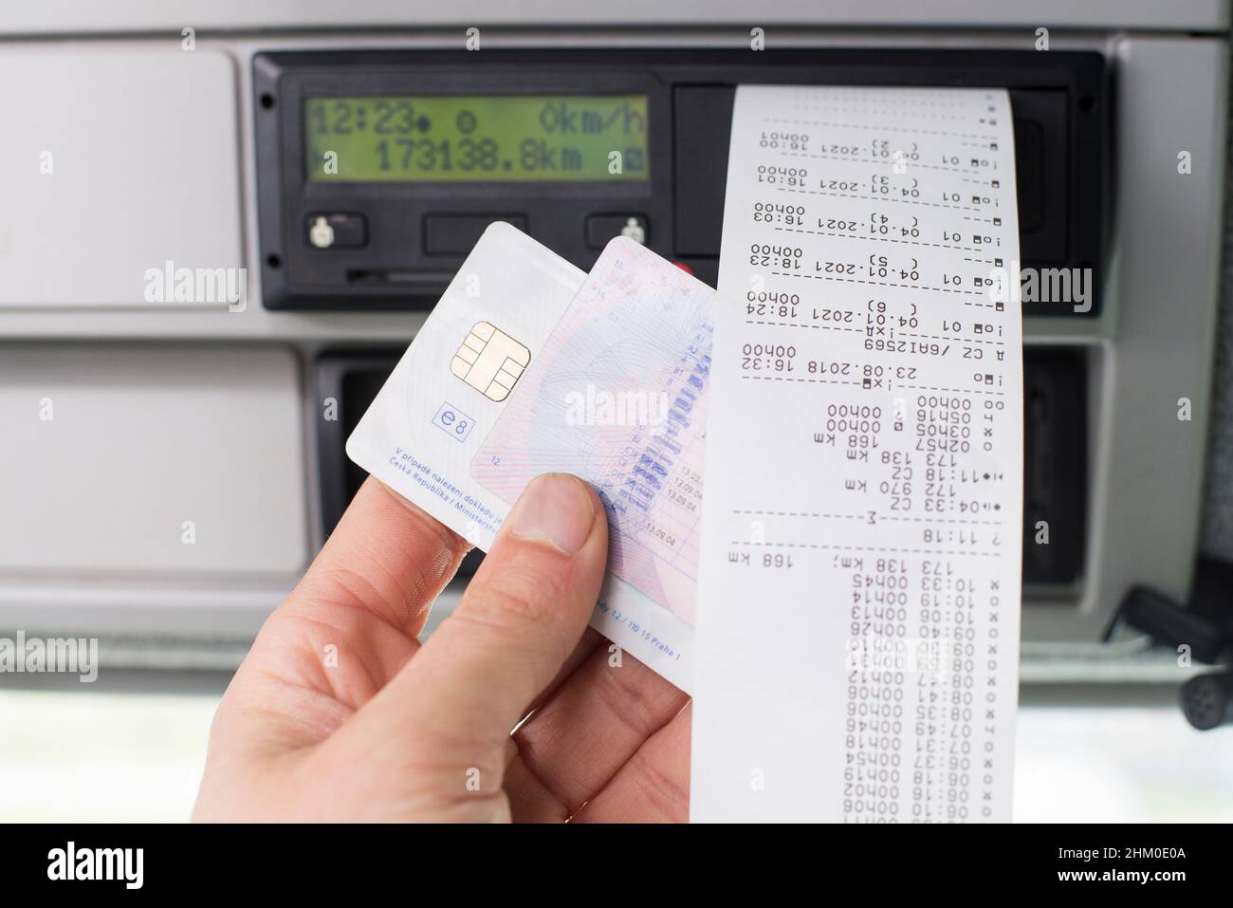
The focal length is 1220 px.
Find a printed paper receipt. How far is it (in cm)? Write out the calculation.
Pixel: (863, 461)
Opposite edges: (849, 817), (878, 91)
Apparent size = √((878 - 849)² + (817 - 91)²) = 727 px
True size ≈ 12.9 cm
Distance = focal length · true size / apparent size = 1220 · 12.9 / 727 = 21.6 cm
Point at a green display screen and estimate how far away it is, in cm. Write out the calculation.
Pixel: (477, 137)
Opposite edges: (304, 139), (645, 137)
Apparent size = √((645 - 304)² + (139 - 137)²) = 341 px
True size ≈ 7.2 cm
Distance = focal length · true size / apparent size = 1220 · 7.2 / 341 = 25.8 cm
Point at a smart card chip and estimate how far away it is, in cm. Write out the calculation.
Pixel: (489, 361)
Opposite edges: (464, 341), (516, 381)
Apparent size = √((516 - 464)² + (381 - 341)²) = 66 px
True size ≈ 1.3 cm
Distance = focal length · true size / apparent size = 1220 · 1.3 / 66 = 24.0 cm
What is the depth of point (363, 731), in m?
0.202
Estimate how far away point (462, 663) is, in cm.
20.7
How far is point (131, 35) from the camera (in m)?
0.265
